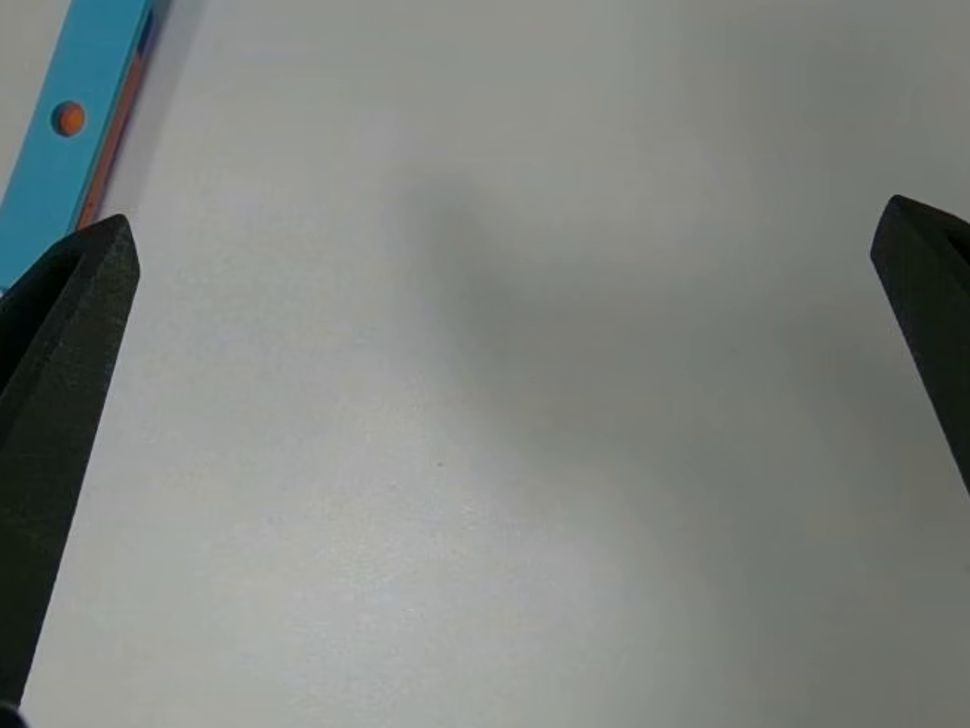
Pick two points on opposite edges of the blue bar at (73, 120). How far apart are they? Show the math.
Real span ≈ 2.2 cm
Endpoints: (34, 107), (118, 136)
Span in the image = √((118 - 34)² + (136 - 107)²) = 89 px
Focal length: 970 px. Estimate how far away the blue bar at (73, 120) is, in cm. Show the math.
Distance = focal length · real span / span in the image = 970 · 2.2 / 89 = 24.0 cm
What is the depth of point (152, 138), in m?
0.253
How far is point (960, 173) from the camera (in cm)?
22.5
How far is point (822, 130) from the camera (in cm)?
23.0
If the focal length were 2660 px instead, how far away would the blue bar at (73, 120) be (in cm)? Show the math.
Distance = focal length · real span / span in the image = 2660 · 2.2 / 89 = 65.8 cm
